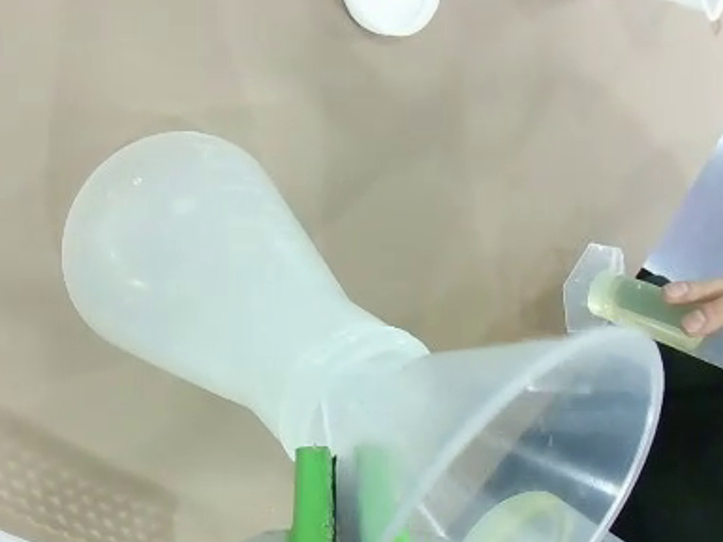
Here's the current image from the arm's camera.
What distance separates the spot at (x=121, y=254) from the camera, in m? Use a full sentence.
In camera coordinates, the spot at (x=121, y=254) has a depth of 0.267 metres.
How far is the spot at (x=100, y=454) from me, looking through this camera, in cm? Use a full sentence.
From the lens, the spot at (x=100, y=454) is about 32.3 centimetres away.
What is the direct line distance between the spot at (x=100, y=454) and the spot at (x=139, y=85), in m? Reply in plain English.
Straight-line distance, the spot at (x=100, y=454) to the spot at (x=139, y=85): 0.185 metres.
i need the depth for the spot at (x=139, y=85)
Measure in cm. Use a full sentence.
From where the picture was taken, the spot at (x=139, y=85) is about 27.8 centimetres away.
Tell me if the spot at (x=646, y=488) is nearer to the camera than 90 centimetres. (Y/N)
Y.
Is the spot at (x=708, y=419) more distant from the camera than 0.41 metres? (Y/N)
Y.
